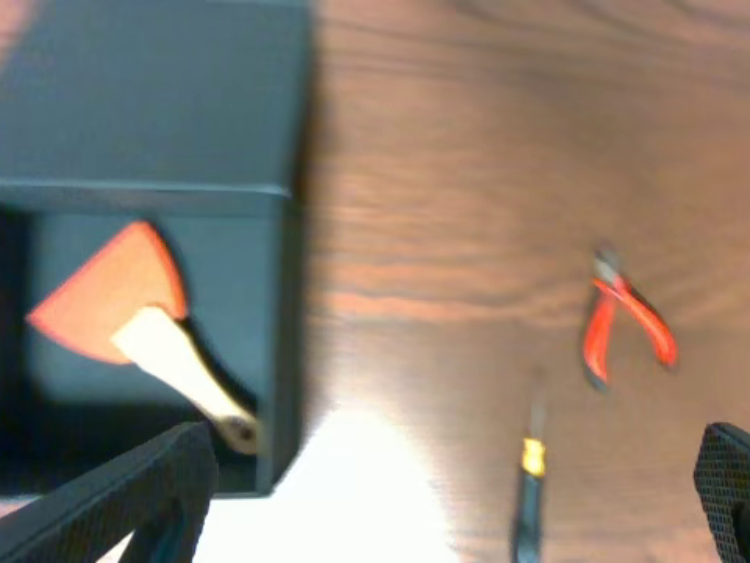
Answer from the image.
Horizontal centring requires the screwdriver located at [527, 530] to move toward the left.
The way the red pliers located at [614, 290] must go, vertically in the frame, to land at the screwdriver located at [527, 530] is down.
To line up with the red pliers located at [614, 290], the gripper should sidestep right.
